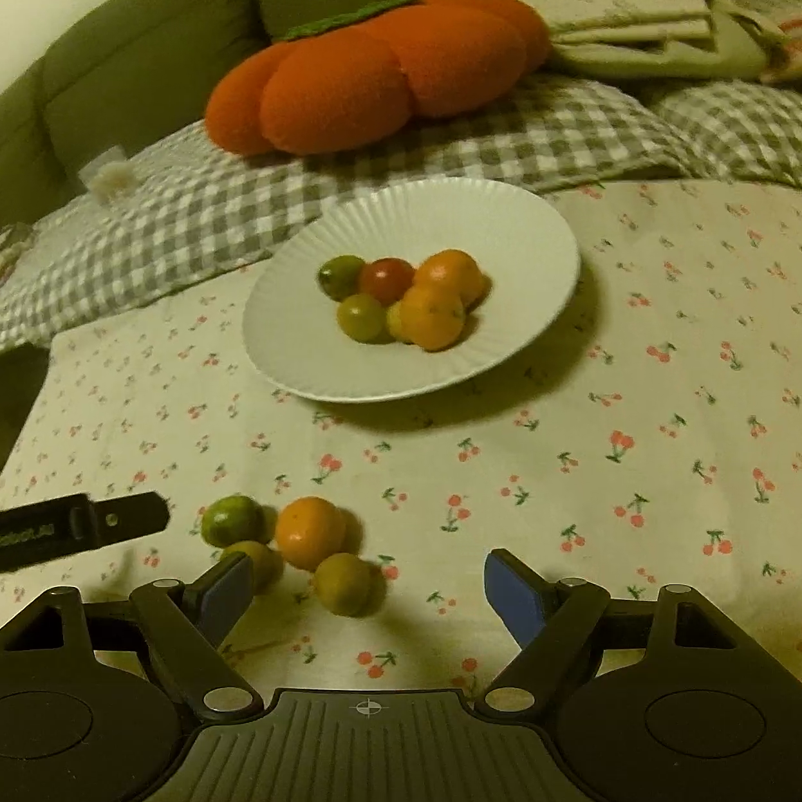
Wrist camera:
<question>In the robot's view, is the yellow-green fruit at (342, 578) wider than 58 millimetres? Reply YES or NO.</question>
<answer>NO</answer>
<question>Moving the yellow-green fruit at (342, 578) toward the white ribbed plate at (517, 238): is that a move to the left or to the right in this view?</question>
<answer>right</answer>
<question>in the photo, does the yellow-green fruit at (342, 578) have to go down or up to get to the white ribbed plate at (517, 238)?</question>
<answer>up</answer>
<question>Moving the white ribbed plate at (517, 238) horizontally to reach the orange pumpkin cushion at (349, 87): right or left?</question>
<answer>left</answer>
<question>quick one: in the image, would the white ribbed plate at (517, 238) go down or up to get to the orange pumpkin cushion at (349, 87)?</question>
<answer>up</answer>
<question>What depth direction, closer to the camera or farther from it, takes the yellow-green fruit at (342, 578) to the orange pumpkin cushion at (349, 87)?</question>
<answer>farther</answer>
